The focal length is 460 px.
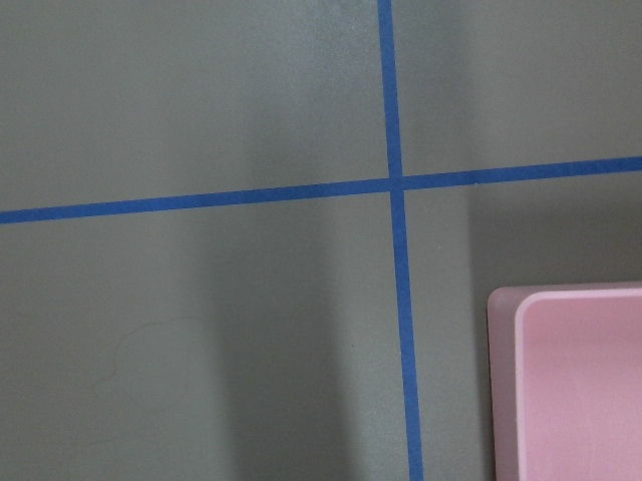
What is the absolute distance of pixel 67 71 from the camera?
1.202 feet

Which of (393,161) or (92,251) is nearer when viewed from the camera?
(393,161)

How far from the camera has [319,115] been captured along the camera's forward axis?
0.346m

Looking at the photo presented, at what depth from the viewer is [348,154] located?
1.129ft

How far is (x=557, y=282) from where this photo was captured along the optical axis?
1.080ft

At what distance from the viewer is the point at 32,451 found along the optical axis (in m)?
0.376

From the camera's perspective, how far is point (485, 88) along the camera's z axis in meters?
0.333

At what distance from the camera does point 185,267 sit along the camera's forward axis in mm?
359

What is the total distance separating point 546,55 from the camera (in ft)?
1.075

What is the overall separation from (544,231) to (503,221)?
2.9 centimetres

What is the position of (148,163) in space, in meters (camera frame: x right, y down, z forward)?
(-0.135, -0.058, 0.361)

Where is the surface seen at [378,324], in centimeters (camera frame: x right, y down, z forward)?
(4.2, 6.3, 34.4)

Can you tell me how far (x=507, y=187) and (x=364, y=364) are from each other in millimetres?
165

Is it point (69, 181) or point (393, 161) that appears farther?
point (69, 181)

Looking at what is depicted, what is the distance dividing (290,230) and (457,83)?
6.39 inches

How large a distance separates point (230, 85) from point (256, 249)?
0.413 feet

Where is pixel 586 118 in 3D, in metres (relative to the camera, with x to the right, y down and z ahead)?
(0.186, -0.085, 0.325)

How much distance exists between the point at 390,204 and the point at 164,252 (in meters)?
0.178

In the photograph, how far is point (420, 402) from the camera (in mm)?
341

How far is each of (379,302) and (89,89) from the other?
0.280m

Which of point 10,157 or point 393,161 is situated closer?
point 393,161
